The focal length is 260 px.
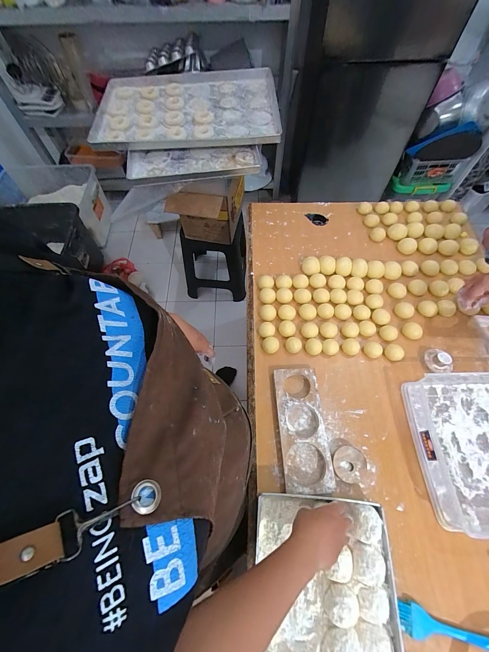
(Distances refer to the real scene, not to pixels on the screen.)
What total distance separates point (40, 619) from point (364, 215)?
1010 mm

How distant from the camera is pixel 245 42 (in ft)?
4.103

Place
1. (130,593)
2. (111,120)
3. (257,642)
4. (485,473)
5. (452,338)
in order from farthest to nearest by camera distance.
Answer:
1. (111,120)
2. (452,338)
3. (485,473)
4. (257,642)
5. (130,593)

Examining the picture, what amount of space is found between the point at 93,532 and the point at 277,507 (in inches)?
16.54

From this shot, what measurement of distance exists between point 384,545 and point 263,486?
0.222 meters

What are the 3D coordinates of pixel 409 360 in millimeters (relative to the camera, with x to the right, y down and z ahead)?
(403, 85, 636)

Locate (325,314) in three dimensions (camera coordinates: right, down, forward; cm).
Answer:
(21.2, -2.9, 68.2)

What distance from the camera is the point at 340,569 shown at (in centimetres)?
43.1

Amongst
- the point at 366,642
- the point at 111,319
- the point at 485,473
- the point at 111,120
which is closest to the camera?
the point at 111,319

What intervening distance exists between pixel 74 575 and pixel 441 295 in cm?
87.2

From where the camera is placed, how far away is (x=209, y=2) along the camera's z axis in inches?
42.76

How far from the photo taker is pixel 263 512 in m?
0.480

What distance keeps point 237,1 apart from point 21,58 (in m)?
1.176

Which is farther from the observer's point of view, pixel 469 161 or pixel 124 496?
pixel 469 161

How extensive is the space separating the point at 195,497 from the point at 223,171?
0.818 m

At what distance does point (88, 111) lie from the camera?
4.764 feet

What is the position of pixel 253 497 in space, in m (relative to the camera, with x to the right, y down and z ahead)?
(0.017, 0.340, 0.515)

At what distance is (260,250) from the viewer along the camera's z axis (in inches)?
31.45

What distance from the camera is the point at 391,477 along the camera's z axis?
1.720ft

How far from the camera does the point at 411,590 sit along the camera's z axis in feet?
1.441

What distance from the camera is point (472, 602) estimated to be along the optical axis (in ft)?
1.425

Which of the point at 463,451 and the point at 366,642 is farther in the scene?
the point at 463,451

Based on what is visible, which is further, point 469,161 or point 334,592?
point 469,161
